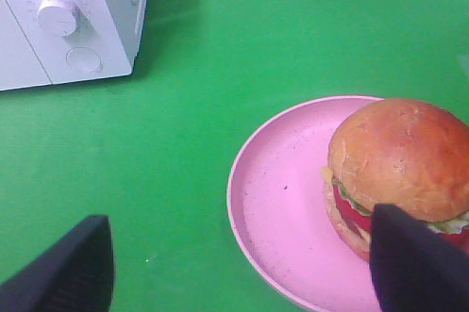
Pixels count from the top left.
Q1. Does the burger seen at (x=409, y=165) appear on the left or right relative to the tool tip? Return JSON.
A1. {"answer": "right"}

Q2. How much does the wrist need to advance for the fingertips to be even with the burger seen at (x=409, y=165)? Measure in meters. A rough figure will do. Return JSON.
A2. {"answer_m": 0.17}

